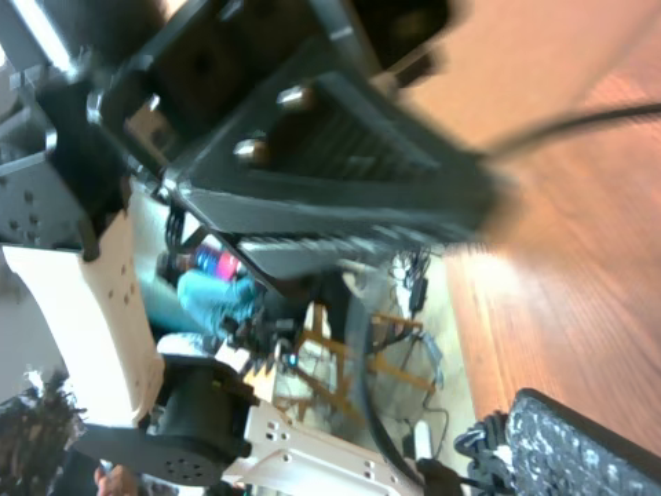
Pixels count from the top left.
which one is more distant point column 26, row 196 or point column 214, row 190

It would be point column 26, row 196.

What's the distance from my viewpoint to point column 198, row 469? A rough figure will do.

The camera is 36 cm from point column 198, row 469.

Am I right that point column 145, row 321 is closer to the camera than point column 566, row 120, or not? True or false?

True.

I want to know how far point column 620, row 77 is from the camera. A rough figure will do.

The depth is 68 cm.

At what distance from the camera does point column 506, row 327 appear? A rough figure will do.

68 cm.

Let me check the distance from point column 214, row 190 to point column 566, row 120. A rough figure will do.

The distance is about 78 cm.

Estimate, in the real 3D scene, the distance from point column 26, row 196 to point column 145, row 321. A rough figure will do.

It's about 15 cm.

